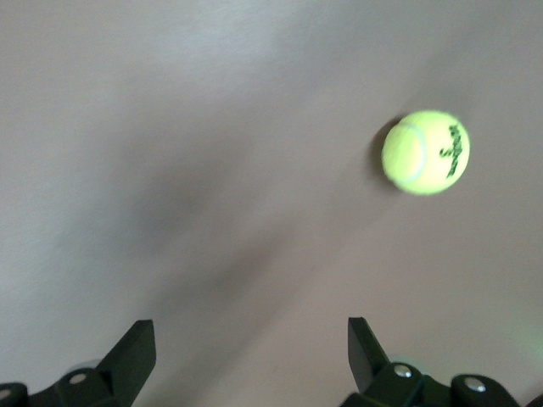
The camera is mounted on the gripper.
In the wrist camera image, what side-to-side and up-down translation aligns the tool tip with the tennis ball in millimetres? 130 to the right; 88 up
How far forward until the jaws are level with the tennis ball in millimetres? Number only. 99
